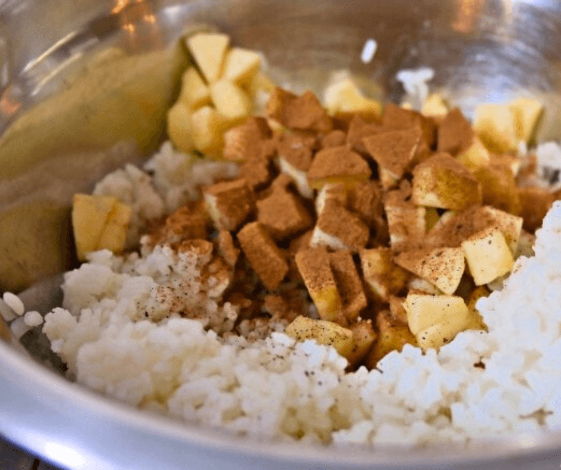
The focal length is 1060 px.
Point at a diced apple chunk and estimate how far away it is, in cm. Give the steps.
Pixel: (320, 282)
Opposite edges: (307, 249), (335, 320)
Size in pixels = √((335 − 307)² + (320 − 249)²) = 76 px
True size ≈ 1.8 cm
Distance = focal length × true size / size in pixels = 1060 × 1.8 / 76 = 25.1 cm
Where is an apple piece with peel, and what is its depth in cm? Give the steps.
Pixel: (444, 184)
Opposite edges: (413, 176), (480, 194)
Size in pixels = √((480 − 413)² + (194 − 176)²) = 69 px
True size ≈ 1.7 cm
Distance = focal length × true size / size in pixels = 1060 × 1.7 / 69 = 26.1 cm
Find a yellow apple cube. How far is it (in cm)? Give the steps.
Pixel: (89, 220)
Opposite edges: (80, 260), (96, 195)
Size in pixels = √((96 − 80)² + (260 − 195)²) = 67 px
True size ≈ 1.7 cm
Distance = focal length × true size / size in pixels = 1060 × 1.7 / 67 = 26.9 cm
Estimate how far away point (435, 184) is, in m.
0.265
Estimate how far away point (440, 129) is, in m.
0.298
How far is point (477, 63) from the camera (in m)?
0.317
